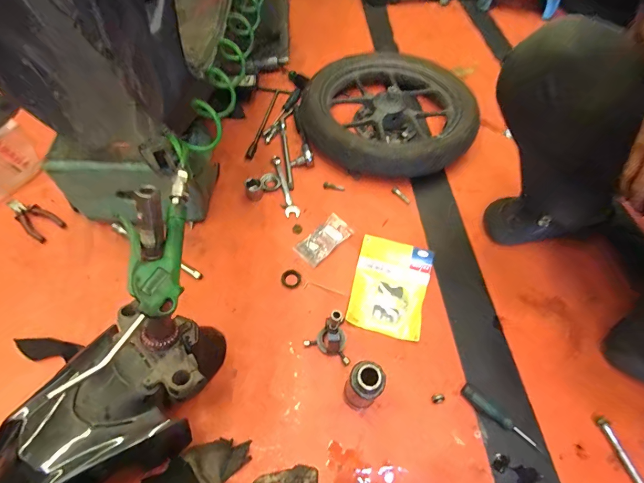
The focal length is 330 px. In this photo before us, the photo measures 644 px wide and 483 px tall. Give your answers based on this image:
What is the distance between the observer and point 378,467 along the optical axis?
0.53 m

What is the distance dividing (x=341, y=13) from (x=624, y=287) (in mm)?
1441

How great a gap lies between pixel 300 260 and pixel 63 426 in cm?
46.2

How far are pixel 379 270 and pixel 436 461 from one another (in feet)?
1.13

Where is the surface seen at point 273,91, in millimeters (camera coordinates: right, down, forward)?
(-151, -474, 1044)

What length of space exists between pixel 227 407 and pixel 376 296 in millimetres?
344

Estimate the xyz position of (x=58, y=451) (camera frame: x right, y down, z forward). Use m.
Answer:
(-0.353, 0.282, 0.444)

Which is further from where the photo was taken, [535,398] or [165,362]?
[535,398]

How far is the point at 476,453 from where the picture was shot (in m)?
0.53

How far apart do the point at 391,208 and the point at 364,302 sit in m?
0.27

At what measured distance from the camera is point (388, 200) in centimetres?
83.1

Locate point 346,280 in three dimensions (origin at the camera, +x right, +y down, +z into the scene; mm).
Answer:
(51, 82, 695)

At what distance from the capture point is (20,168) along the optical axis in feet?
2.76

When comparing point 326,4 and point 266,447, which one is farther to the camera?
point 326,4

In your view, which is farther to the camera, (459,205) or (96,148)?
(459,205)

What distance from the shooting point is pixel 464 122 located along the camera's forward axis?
0.82m

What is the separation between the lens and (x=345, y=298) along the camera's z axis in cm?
67.4

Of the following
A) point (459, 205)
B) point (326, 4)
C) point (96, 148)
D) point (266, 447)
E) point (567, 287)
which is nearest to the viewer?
point (266, 447)

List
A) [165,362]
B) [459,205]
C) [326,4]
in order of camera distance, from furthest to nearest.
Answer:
[326,4] > [459,205] > [165,362]

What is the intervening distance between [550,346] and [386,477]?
1.306ft

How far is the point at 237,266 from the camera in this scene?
2.366 feet

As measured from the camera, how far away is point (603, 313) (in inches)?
26.62

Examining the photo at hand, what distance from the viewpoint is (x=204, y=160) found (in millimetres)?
738
